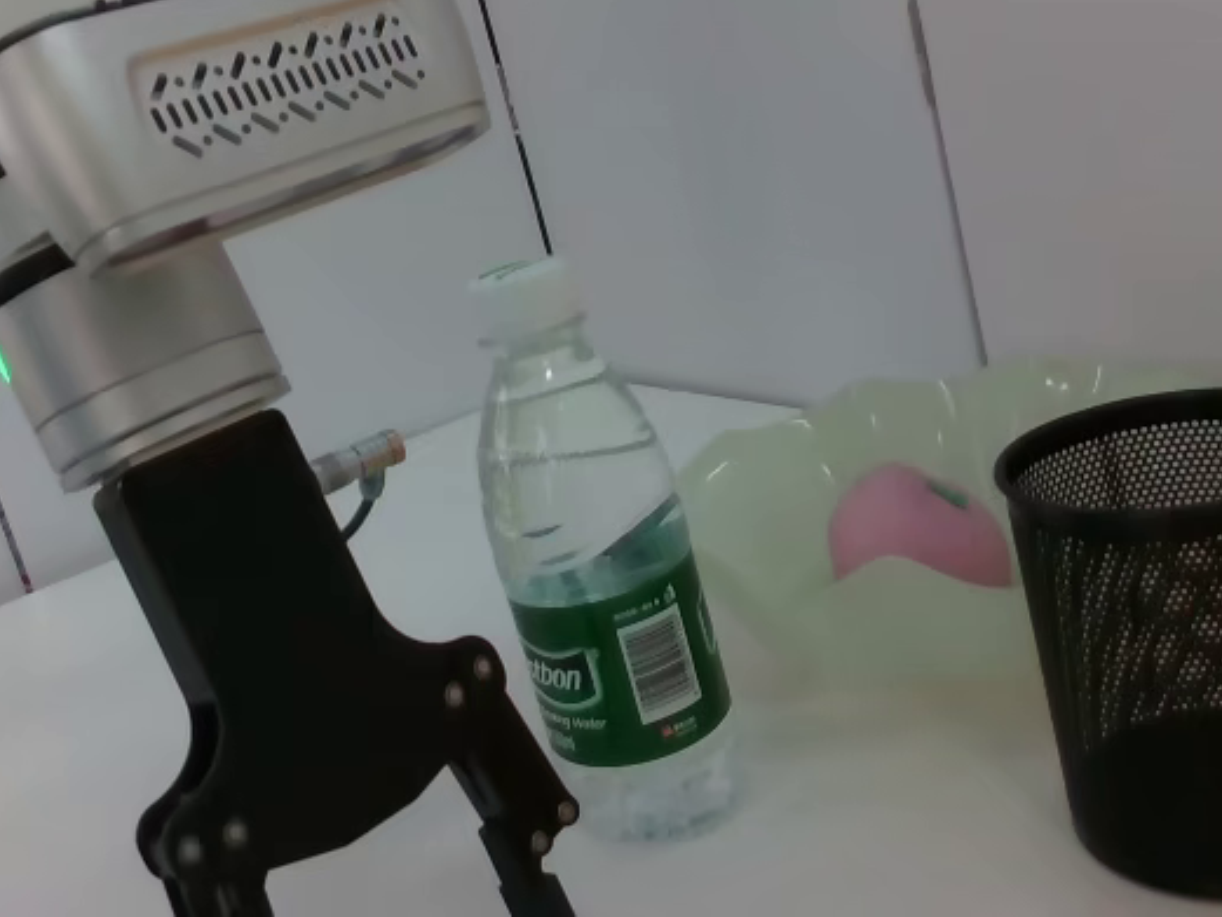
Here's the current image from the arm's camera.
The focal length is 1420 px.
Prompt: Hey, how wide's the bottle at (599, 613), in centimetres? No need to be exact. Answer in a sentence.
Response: In reality, the bottle at (599, 613) is 6 cm wide.

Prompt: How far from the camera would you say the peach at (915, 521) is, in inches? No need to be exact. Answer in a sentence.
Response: The range from the camera to the peach at (915, 521) is 20 in.

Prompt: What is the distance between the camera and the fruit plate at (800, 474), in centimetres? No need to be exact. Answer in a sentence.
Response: From the viewpoint of this photo, the fruit plate at (800, 474) is 61 cm away.

